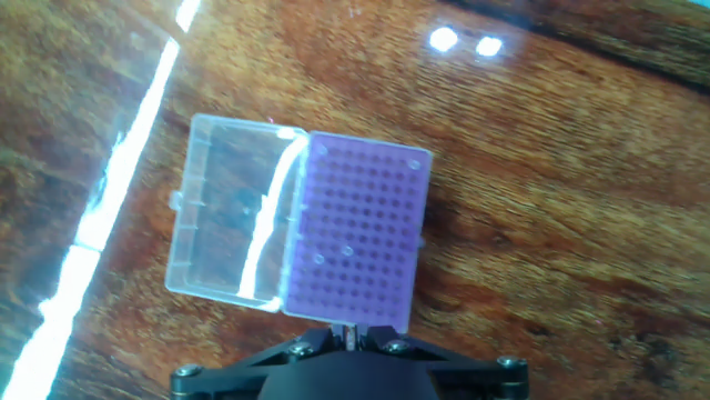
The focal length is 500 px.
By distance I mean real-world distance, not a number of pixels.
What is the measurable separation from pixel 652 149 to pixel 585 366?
16.7cm

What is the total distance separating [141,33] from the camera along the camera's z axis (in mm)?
387

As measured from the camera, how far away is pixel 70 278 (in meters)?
0.38

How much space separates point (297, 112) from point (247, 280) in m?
0.13

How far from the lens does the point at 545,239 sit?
373 mm

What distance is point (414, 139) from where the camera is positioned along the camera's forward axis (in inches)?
14.92

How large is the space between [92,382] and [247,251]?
0.496ft

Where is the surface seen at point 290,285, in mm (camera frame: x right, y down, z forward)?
(-45, 59, 331)

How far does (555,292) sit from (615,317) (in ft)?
0.15

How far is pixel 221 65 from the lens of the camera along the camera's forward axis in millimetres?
385

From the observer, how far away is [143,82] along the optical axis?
0.39 meters

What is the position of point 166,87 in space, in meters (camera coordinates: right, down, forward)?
(-0.147, -0.083, 0.385)

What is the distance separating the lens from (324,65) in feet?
1.26

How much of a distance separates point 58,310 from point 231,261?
0.14 metres

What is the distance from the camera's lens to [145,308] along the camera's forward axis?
0.38 metres

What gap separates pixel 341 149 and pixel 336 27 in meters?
0.11

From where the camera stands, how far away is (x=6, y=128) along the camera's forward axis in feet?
1.27

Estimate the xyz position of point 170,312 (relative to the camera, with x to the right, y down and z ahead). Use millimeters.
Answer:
(-141, 88, 377)
